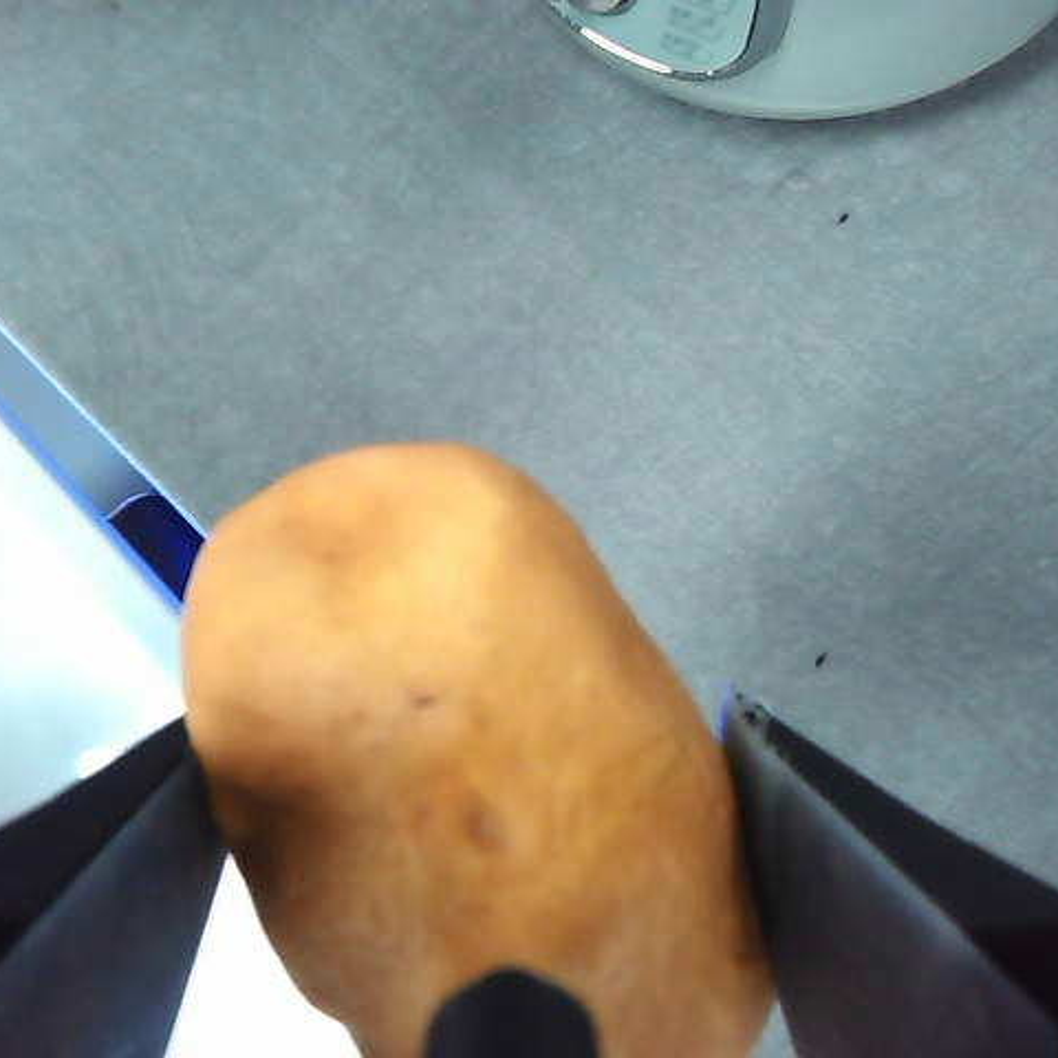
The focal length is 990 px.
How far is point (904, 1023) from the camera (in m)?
0.087
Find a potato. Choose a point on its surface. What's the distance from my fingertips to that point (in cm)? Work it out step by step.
Where the fingertips would meet: at (497, 717), depth ≈ 13.4 cm
Potato: at (468, 776), depth ≈ 9.4 cm
Forward = object depth - fingertip depth = 9.4 - 13.4 = -4.0 cm
Right of the fingertips ≈ -0.3 cm
Down from the fingertips ≈ -0.2 cm
Total distance = sqrt(forward^2 + right^2 + down^2) = sqrt((-4.0)^2 + (-0.3)^2 + (-0.2)^2) = 4.0 cm
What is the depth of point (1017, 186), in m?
0.374
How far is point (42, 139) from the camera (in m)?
0.386
